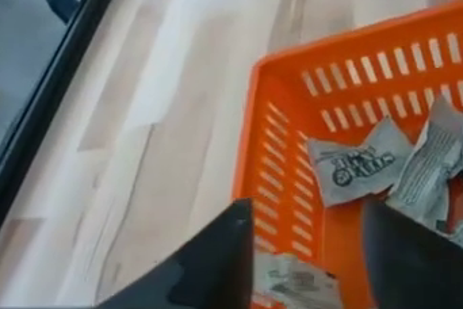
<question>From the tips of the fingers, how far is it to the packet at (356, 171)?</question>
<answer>about 91mm</answer>
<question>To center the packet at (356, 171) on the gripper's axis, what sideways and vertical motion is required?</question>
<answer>29mm right, then 24mm down</answer>
